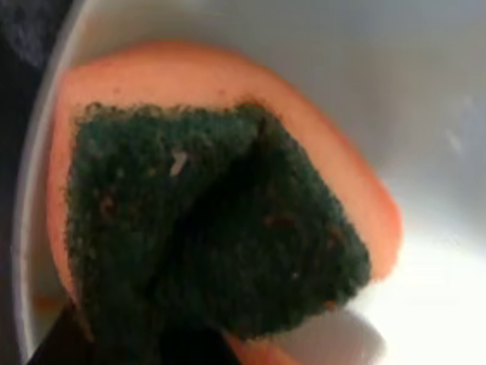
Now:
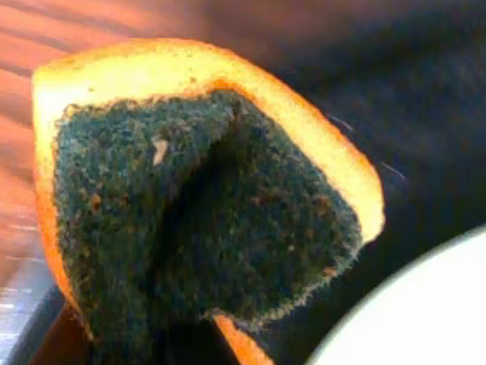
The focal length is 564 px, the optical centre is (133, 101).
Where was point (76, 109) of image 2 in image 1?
moved
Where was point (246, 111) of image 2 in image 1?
moved
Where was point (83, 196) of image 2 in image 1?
moved
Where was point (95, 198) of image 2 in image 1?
moved
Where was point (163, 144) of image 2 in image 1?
moved
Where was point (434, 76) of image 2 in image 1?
out of view
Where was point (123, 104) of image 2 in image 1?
moved
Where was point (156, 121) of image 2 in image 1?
moved
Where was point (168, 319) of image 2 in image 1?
on the gripper
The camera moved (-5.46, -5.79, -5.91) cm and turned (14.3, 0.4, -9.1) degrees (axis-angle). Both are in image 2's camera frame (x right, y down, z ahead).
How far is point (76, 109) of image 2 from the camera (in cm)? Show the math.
Match in image 1: it moved, so can't triangulate
Depth: about 7.2 cm
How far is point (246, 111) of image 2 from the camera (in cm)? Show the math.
Match in image 1: it moved, so can't triangulate
Depth: about 7.4 cm
